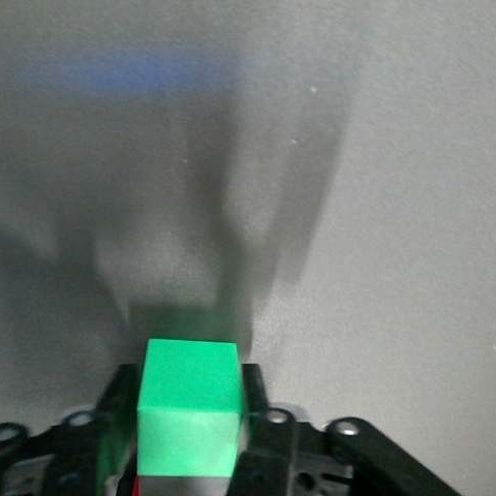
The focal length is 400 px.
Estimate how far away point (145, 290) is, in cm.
14.7
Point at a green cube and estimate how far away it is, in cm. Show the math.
Location: (189, 402)
Edge pixels: (186, 476), (193, 341)
Span in pixels = sqrt((193 - 186)^2 + (476 - 341)^2) = 135 px
Actual span ≈ 4.5 cm
Distance = focal length * actual span / span in pixels = 400 * 4.5 / 135 = 13.3 cm
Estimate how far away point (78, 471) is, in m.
0.088
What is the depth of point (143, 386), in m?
0.130
